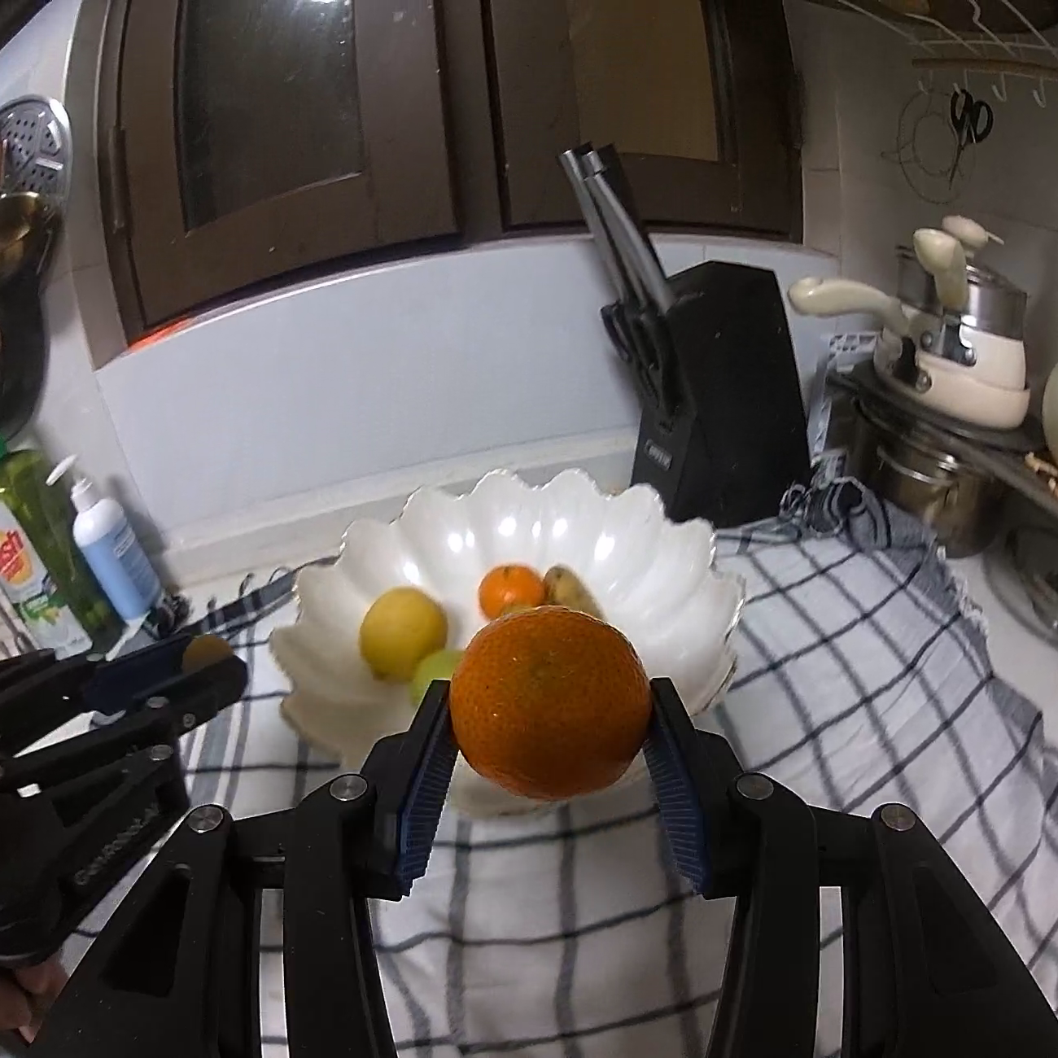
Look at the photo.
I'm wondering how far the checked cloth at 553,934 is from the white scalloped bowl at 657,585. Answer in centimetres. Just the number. 23.5
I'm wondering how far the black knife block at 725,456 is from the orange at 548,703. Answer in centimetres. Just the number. 34.7
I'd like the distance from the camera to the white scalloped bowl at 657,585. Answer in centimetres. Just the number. 34.6
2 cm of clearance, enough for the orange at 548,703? no
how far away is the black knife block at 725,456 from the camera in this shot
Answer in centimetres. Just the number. 39.0
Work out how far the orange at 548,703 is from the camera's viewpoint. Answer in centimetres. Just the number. 9.5
